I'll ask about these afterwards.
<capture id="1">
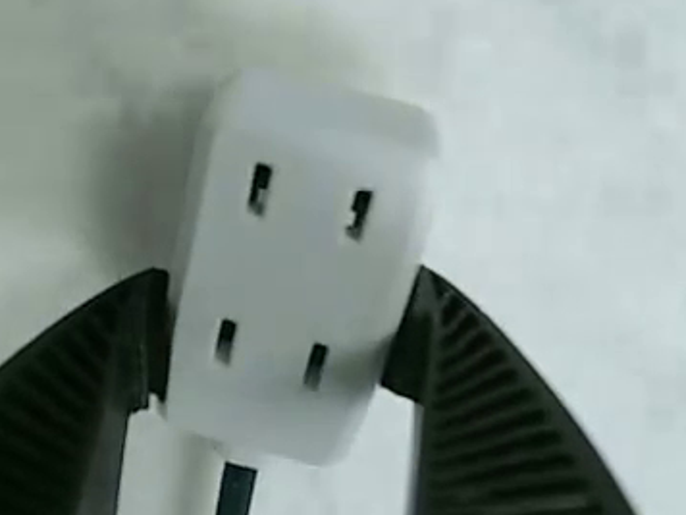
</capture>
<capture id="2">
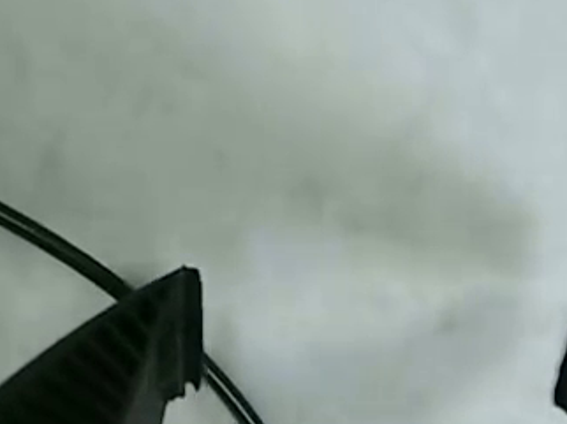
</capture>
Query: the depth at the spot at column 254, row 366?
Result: 0.171 m
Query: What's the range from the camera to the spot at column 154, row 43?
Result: 0.146 m
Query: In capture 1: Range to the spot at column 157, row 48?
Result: 0.143 m
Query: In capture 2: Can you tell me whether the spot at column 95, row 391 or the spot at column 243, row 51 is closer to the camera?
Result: the spot at column 95, row 391
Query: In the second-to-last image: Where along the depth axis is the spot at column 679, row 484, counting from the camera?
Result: 0.185 m
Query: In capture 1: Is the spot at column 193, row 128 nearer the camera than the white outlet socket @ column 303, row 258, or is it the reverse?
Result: the white outlet socket @ column 303, row 258
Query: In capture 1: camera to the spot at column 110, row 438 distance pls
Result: 0.106 m
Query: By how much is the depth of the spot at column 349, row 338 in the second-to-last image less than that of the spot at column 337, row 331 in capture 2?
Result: 0.045 m
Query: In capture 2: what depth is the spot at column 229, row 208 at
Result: 0.159 m
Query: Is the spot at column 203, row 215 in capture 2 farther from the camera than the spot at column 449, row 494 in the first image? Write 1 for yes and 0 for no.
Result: 1
